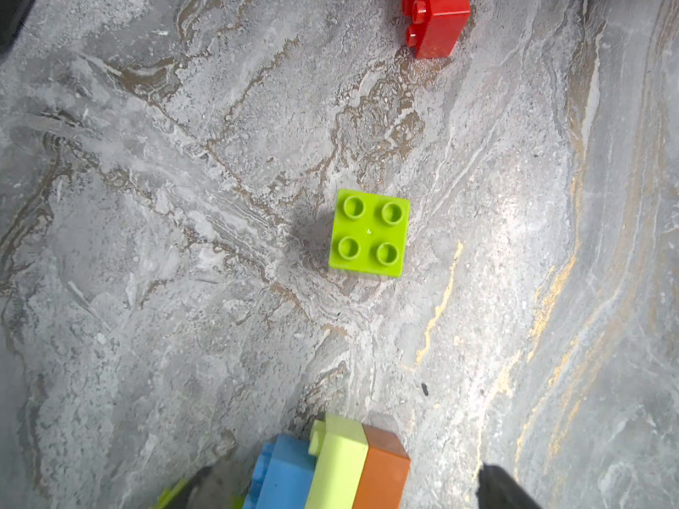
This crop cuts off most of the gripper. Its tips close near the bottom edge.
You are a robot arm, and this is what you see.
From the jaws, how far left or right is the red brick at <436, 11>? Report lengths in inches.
1.5 inches to the right
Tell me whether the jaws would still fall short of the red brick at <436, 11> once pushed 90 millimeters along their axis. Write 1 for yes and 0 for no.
1
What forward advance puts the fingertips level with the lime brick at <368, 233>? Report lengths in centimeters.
8.2 centimeters
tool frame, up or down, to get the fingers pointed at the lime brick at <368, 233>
up
